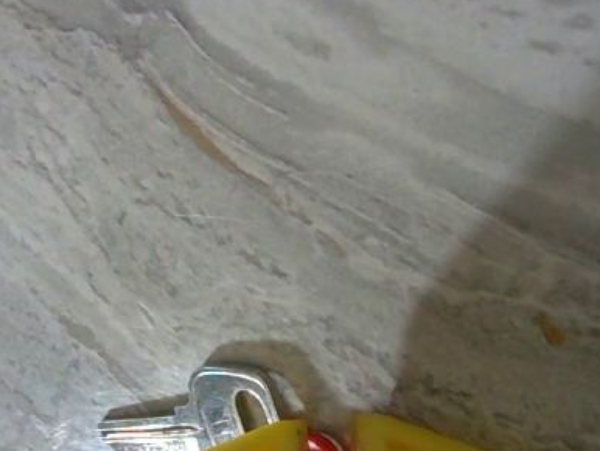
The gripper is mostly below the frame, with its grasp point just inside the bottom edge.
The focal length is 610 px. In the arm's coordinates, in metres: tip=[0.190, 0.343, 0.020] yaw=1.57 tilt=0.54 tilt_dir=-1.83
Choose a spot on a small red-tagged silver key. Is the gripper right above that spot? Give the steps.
Small red-tagged silver key: pixel (213, 406)
Spot straight below the gripper: (343, 431)
Offset right in the image: about -0.027 m
Offset up in the image: about -0.003 m
Image right, in the arm's axes = (cos(yaw), sin(yaw)) = (cos(1.57), sin(1.57)) = (0.001, 1.000)
Image up, in the arm's axes = (-sin(yaw), cos(yaw)) = (-1.000, 0.001)
Move = offset right * image right + offset up * image up = -0.027 * (0.001, 1.000) + (-0.003) * (-1.000, 0.001) = (0.003, -0.027) m
Goal = tip + move = (0.190, 0.343) + (0.003, -0.027) = (0.193, 0.316) m
Distance to move = sqrt(0.003^2 + (-0.027)^2) = 0.027 m
Lined up (within 0.02 m)? 0.027 >= 0.02, so no
